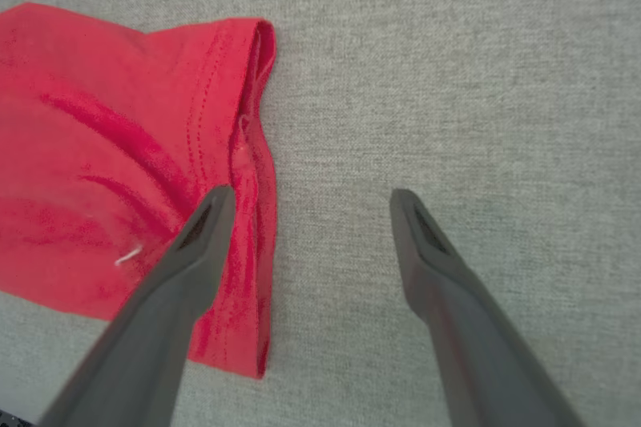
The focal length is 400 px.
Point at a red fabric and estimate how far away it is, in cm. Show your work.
Position in the image: (46, 128)
Endpoints: (18, 295), (38, 5)
Size in the image = sqrt((38 - 18)^2 + (295 - 5)^2) = 291 px
True size: about 13.8 cm
Distance from the camera = focal length * true size / size in the image = 400 * 13.8 / 291 = 19.0 cm
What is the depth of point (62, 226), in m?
0.184
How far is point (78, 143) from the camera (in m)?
0.171
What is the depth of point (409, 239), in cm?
8.9
